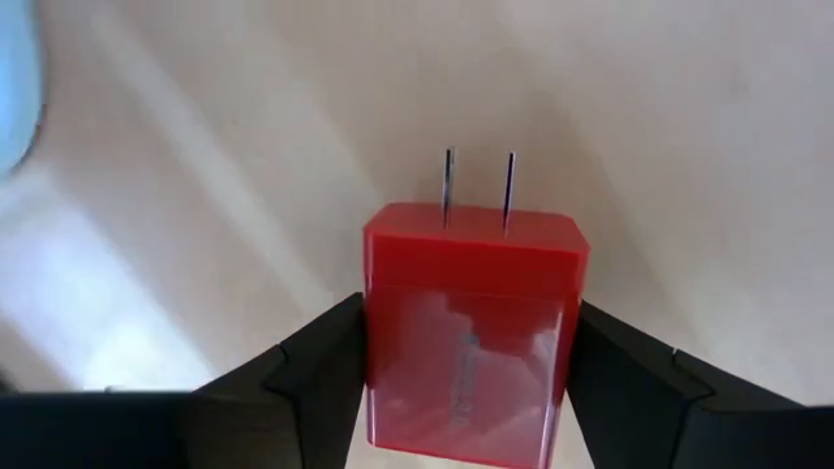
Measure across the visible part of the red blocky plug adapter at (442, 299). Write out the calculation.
Physical span ≈ 4.4 cm
Edges: (366, 287), (577, 322)
Span in pixels = sqrt((577 - 366)^2 + (322 - 287)^2) = 214 px
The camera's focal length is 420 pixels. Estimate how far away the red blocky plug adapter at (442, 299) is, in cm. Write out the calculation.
Distance = focal length * physical span / span in pixels = 420 * 4.4 / 214 = 8.6 cm
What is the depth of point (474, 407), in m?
0.093
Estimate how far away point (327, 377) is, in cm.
7.2
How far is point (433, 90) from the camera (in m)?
0.104
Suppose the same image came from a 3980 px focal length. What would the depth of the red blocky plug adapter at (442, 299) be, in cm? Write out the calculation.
Distance = focal length * physical span / span in pixels = 3980 * 4.4 / 214 = 81.8 cm
